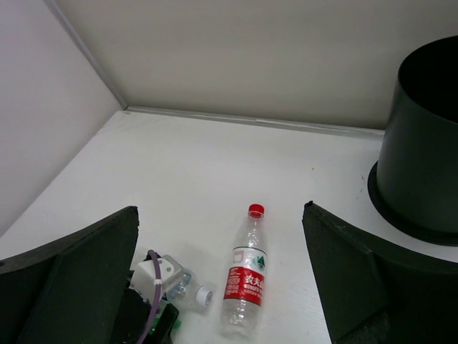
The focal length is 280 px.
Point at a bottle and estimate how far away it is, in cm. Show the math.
Location: (242, 301)
Opposite edges: (229, 268), (265, 273)
Apparent size = sqrt((265 - 229)^2 + (273 - 268)^2) = 36 px
True size: about 6.1 cm
Depth = focal length * true size / apparent size = 280 * 6.1 / 36 = 47.4 cm
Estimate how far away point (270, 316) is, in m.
0.475
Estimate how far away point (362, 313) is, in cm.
8.4
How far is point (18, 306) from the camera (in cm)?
6.4
